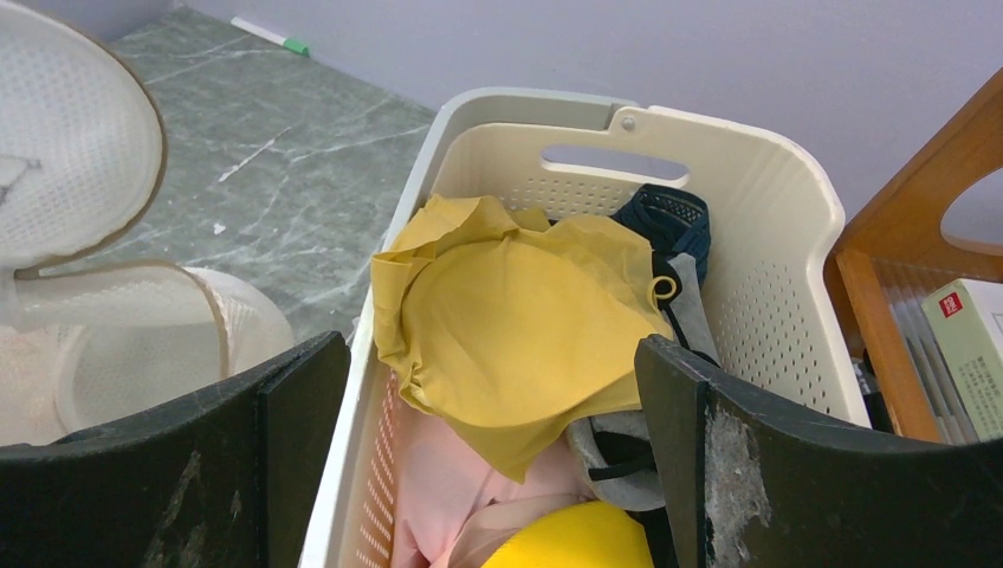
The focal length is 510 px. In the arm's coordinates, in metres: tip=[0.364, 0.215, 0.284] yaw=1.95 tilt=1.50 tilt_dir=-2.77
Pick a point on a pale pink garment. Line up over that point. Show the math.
Pale pink garment: at (451, 484)
Going straight down, the gripper lands at: (469, 481)
Offset right in the image ≈ -0.010 m
Offset up in the image ≈ -0.001 m
Image right, in the arm's axes = (cos(yaw), sin(yaw)) = (cos(1.95), sin(1.95)) = (-0.370, 0.929)
Image up, in the arm's axes = (-sin(yaw), cos(yaw)) = (-0.929, -0.370)
Move = offset right × image right + offset up × image up = -0.010 × (-0.370, 0.929) + (-0.001) × (-0.929, -0.370) = (0.005, -0.009) m
Target = tip + move = (0.364, 0.215) + (0.005, -0.009) = (0.369, 0.206) m
Distance to move = √(0.005² + (-0.009)²) = 0.010 m
Lined up to begin with (within 0.02 m)? 0.010 < 0.02, so yes
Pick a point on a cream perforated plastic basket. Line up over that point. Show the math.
Cream perforated plastic basket: at (757, 178)
Going straight down, the gripper lands at: (469, 481)
Offset right in the image ≈ 0.198 m
Offset up in the image ≈ 0.208 m
Image right, in the arm's axes = (cos(yaw), sin(yaw)) = (cos(1.95), sin(1.95)) = (-0.370, 0.929)
Image up, in the arm's axes = (-sin(yaw), cos(yaw)) = (-0.929, -0.370)
Move = offset right × image right + offset up × image up = 0.198 × (-0.370, 0.929) + 0.208 × (-0.929, -0.370) = (-0.266, 0.107) m
Target = tip + move = (0.364, 0.215) + (-0.266, 0.107) = (0.098, 0.322) m
Distance to move = √((-0.266)² + 0.107²) = 0.287 m
Lined up to begin with (within 0.02 m)? 0.287 ≥ 0.02, so no
